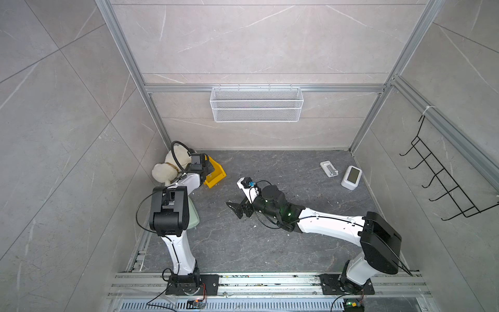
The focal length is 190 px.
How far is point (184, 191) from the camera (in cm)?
54.9
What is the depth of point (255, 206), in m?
0.68
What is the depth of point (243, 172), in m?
1.12
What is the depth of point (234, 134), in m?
1.18
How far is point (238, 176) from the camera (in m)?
1.10
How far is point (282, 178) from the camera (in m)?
1.09
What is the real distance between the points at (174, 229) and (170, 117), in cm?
76.7
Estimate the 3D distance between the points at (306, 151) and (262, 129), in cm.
31.8
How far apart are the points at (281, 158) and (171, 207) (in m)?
0.69
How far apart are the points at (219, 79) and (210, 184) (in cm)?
53.0
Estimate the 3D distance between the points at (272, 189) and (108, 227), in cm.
65.8
